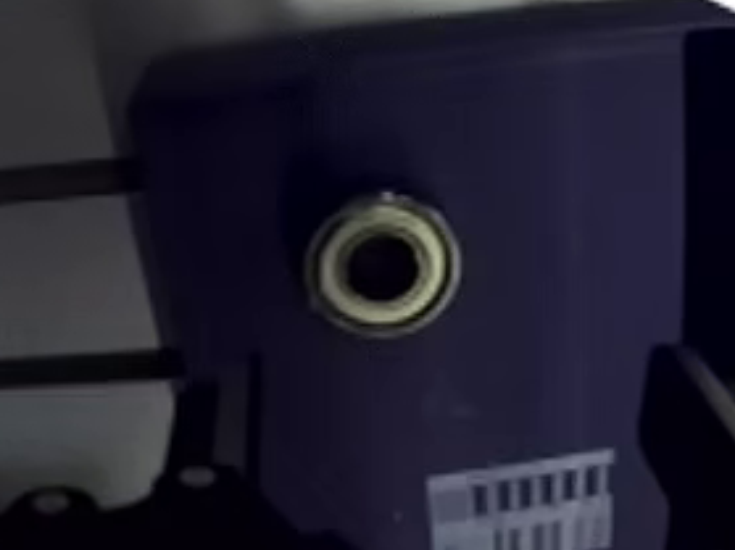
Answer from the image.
Find the depth of the black tray at (596, 114). [metres] Just the number. 0.218
In this photo, does the point at (122, 285) lie less than 0.4 m from the point the shot was taken from? True or false? True
Between the black tray at (596, 114) and the point at (612, 488), how far is it, in metres? Just the number. 0.105
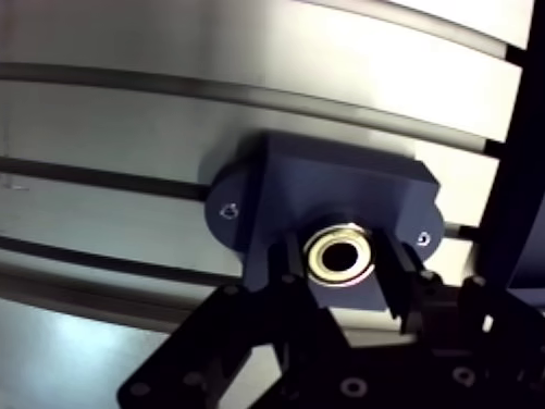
Find the depth of the point at (181, 113). [metres] Just the number. 0.180
In this photo, does the bearing at (343, 252) lie less than 0.09 m from the point the shot was taken from? True or false? False
Between the point at (118, 253) and the housing at (351, 190), how far is it, in metres? Just the number. 0.125
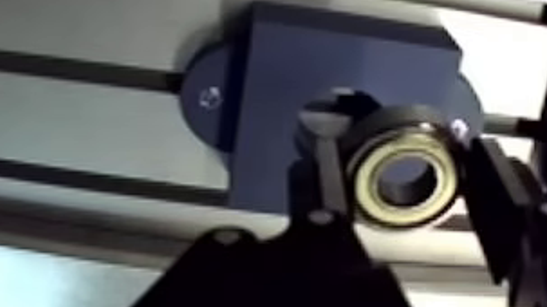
Find the depth of the point at (224, 141). [metres] Just the number. 0.264
In this photo, does the round metal bearing at (403, 168) lie less than 0.4 m from the point the shot was taken from? True or false? True
Between the dark blue housing at (282, 64) and the round metal bearing at (403, 168), how far is it, in metres? Just the number. 0.069
